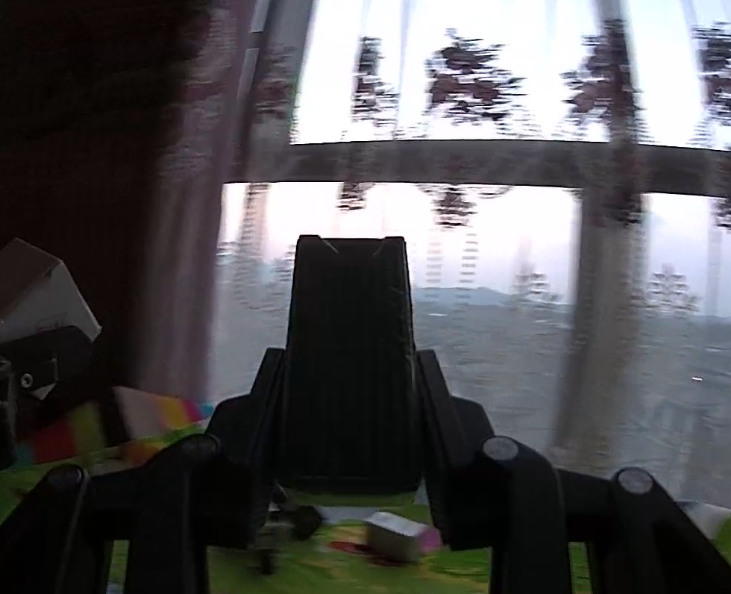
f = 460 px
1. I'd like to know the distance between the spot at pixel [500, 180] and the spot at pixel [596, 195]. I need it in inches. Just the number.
6.2
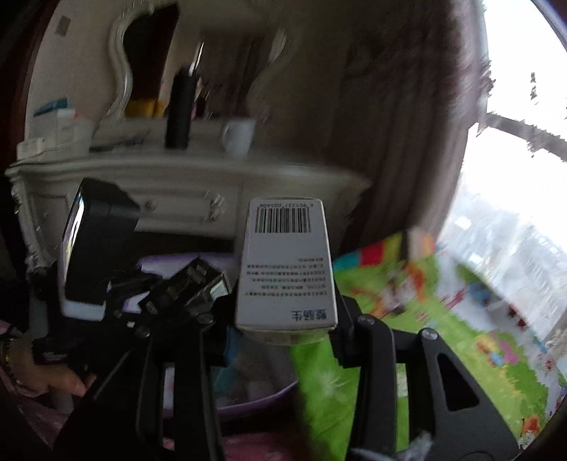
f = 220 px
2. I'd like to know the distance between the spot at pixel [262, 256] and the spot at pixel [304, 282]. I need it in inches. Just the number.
0.9
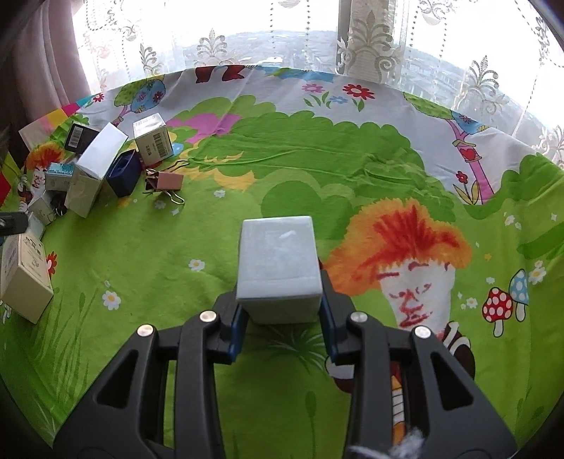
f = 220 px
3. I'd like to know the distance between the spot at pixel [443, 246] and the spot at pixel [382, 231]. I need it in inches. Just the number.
2.2
